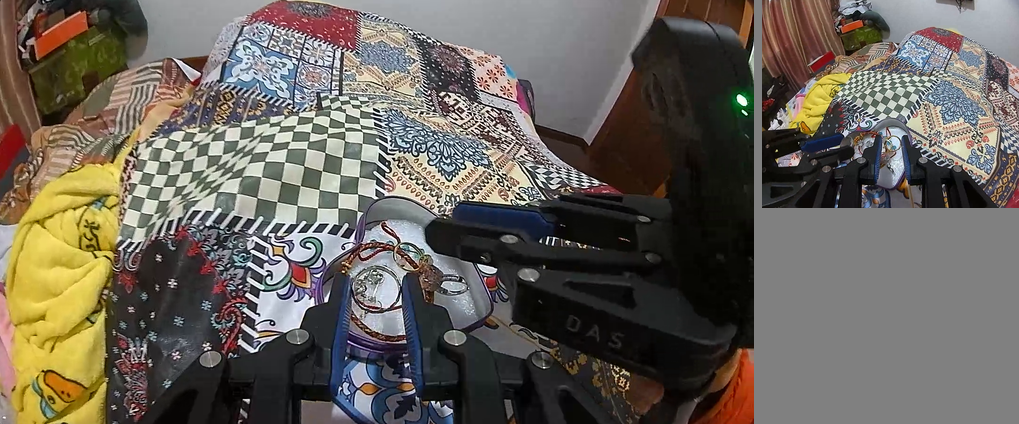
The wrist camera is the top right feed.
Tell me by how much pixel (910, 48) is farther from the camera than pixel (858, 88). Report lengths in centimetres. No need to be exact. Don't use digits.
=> thirteen centimetres
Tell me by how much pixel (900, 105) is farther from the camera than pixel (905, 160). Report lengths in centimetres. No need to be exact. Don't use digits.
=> twelve centimetres
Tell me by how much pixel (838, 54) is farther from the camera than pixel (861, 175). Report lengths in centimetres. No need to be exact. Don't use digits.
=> one hundred forty-five centimetres
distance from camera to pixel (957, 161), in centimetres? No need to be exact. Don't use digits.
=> twelve centimetres
